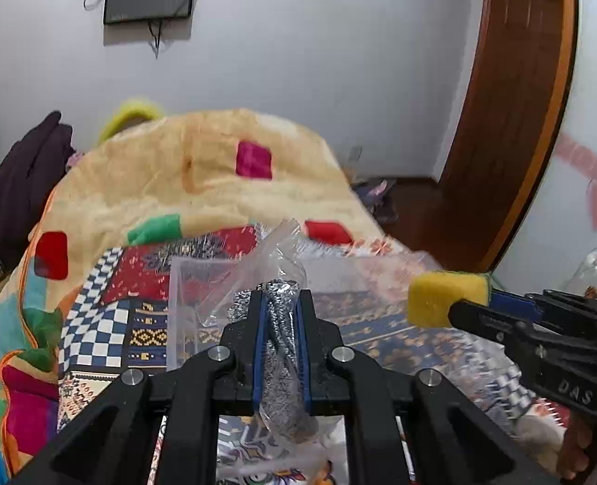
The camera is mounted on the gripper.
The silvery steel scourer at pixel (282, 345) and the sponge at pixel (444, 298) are 0.103 metres apart.
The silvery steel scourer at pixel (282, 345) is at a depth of 0.114 metres.
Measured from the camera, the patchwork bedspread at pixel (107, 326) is 0.217 metres away.
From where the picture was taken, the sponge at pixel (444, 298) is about 0.153 metres away.
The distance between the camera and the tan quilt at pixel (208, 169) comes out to 0.545 metres.
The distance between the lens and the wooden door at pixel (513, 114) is 1.316 metres.
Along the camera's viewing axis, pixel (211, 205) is 0.475 metres out.
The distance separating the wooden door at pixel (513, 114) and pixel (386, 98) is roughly 0.901 metres.
